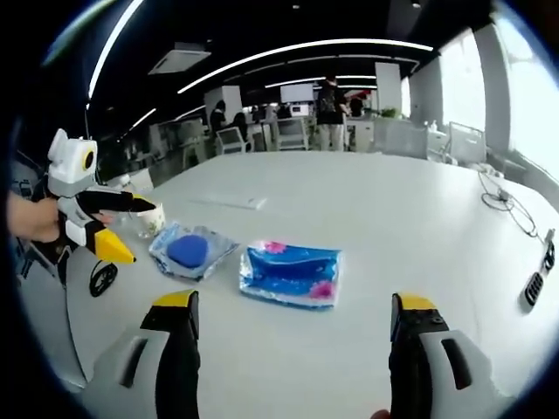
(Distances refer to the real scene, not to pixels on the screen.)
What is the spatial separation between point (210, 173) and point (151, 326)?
863mm

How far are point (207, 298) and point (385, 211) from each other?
0.380m

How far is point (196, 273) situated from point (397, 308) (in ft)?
0.896

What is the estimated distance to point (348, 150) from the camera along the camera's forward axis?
272.2cm

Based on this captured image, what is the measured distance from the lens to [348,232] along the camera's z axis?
0.328 metres

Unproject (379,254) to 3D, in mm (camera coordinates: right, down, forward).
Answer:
(142, 67, 268)

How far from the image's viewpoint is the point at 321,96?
7.138 feet

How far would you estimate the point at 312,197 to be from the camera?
0.462 metres

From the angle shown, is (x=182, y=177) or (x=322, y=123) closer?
(x=182, y=177)

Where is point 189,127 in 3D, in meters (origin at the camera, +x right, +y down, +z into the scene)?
(-2.915, -2.438, 4.288)

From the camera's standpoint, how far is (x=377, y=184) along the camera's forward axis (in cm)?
49.4

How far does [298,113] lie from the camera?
10.071ft

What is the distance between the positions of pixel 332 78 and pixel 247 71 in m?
3.439

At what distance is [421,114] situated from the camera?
346.3cm

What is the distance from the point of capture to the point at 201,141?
380.4cm

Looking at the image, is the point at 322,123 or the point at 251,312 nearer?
the point at 251,312

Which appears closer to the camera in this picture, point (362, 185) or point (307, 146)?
point (362, 185)
